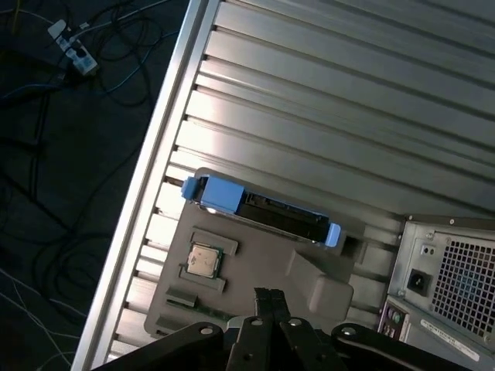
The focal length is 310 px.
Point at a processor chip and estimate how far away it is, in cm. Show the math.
Location: (203, 260)
Edges: (199, 275), (207, 245)
Size in the image = sqrt((207 - 199)**2 + (275 - 245)**2) = 31 px
Real size ~ 3.6 cm
Distance = focal length * real size / size in the image = 310 * 3.6 / 31 = 36.0 cm
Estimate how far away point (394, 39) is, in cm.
38.7
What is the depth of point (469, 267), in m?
0.282
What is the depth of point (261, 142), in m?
0.380
